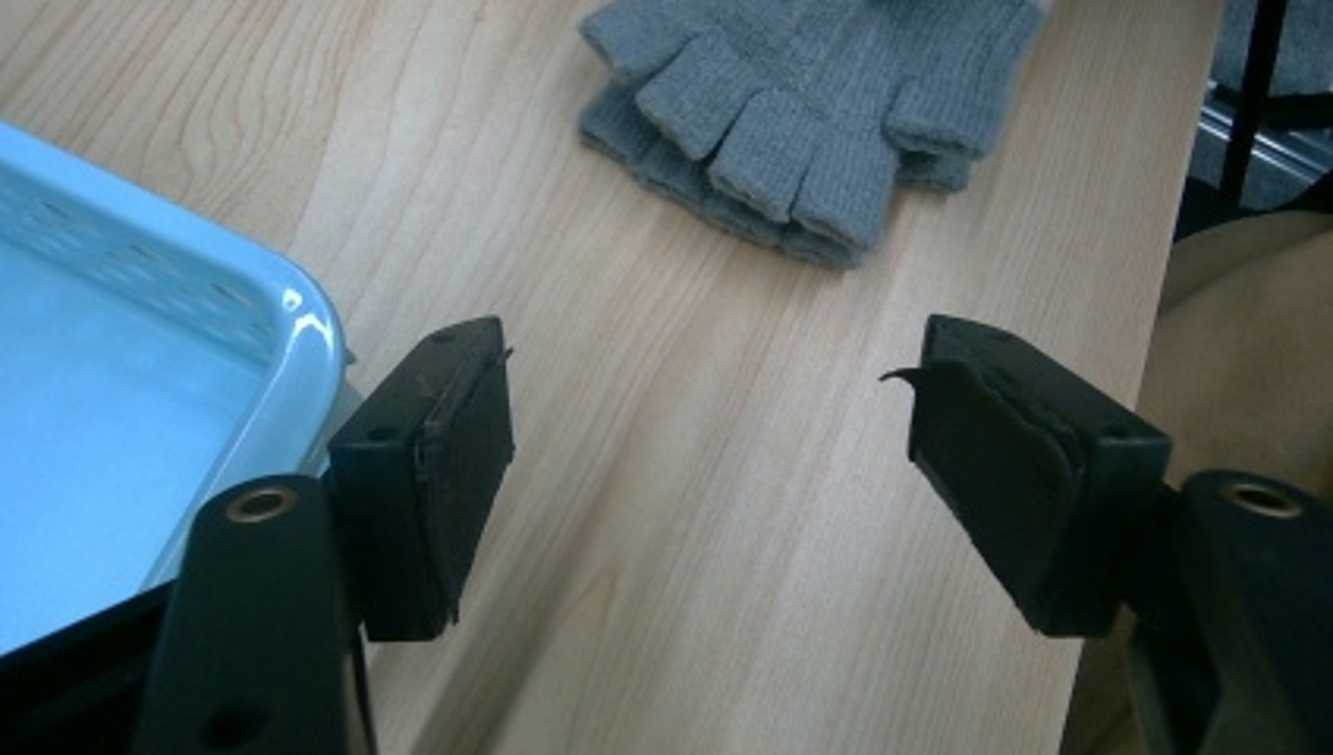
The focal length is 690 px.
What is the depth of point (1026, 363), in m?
0.088
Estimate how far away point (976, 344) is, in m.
0.093
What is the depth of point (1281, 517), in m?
0.064
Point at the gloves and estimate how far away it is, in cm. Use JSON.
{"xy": [803, 95], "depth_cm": 20.9}
